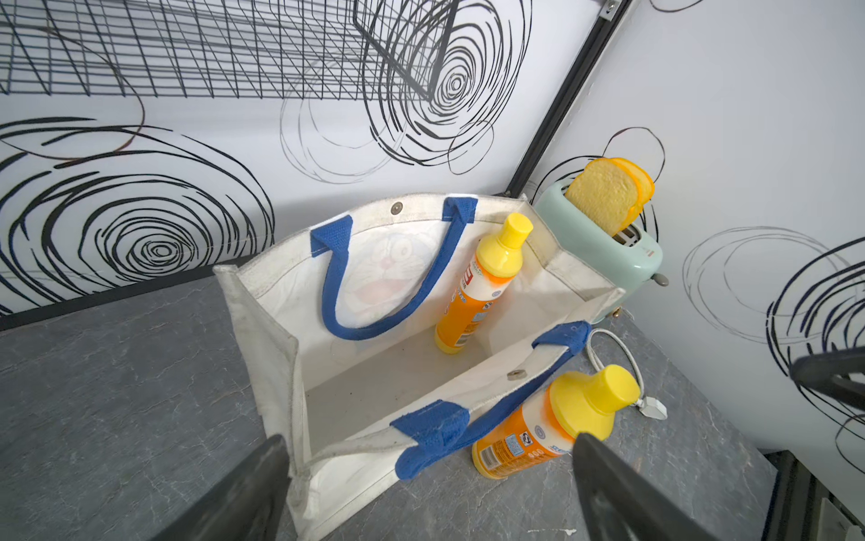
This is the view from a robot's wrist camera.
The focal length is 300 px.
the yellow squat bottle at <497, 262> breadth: 49 mm
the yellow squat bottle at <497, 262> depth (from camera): 323 mm
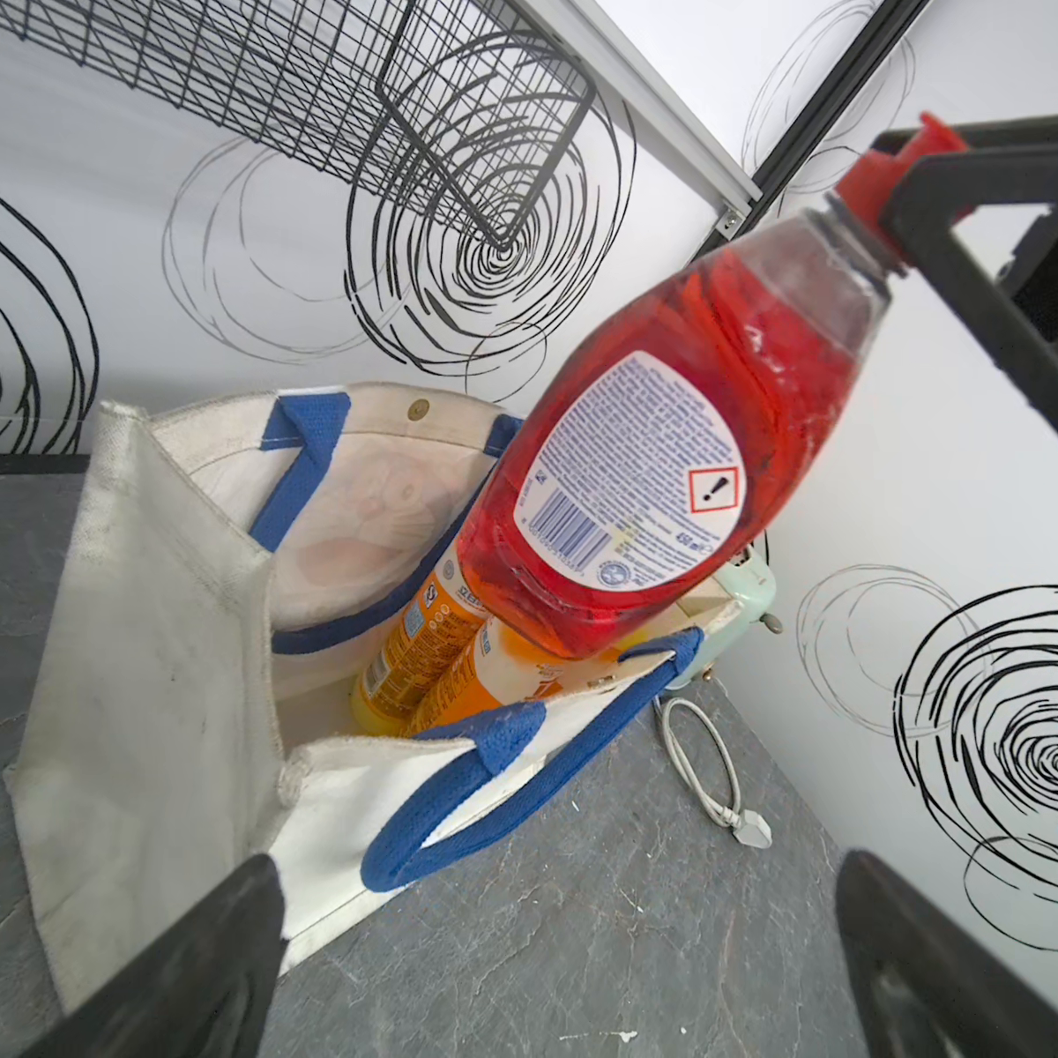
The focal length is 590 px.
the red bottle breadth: 70 mm
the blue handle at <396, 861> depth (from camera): 224 mm
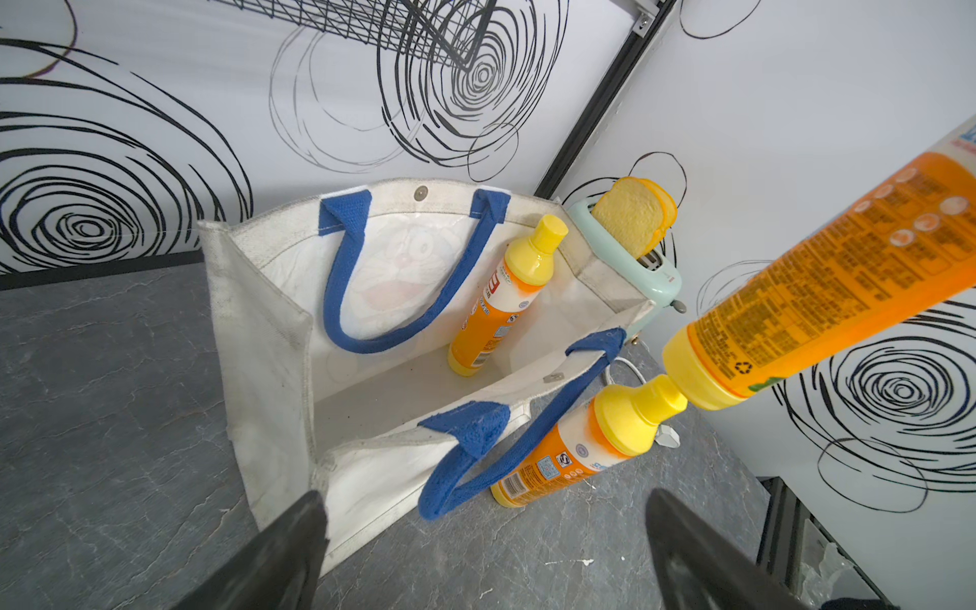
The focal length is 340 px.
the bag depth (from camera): 158 mm
